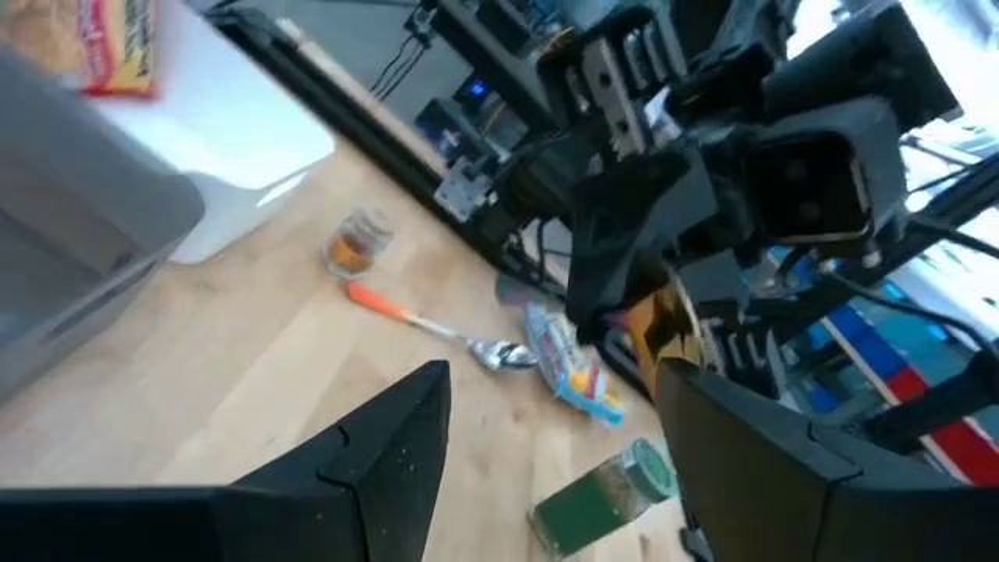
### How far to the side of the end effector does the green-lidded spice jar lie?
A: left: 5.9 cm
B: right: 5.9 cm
B: right: 5.9 cm

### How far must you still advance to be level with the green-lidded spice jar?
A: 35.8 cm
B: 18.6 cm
B: 18.6 cm

